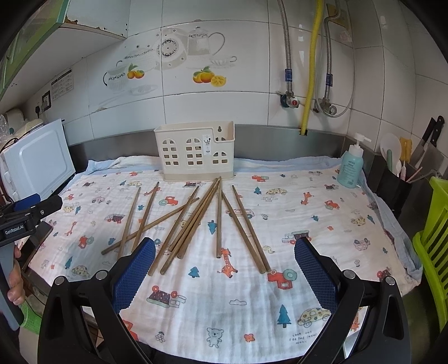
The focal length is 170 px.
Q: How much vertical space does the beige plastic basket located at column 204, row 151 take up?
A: It stands 0.139 meters high.
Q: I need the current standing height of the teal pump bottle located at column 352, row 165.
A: Its top is 0.149 meters up.
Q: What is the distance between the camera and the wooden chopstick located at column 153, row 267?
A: 0.233 meters, roughly.
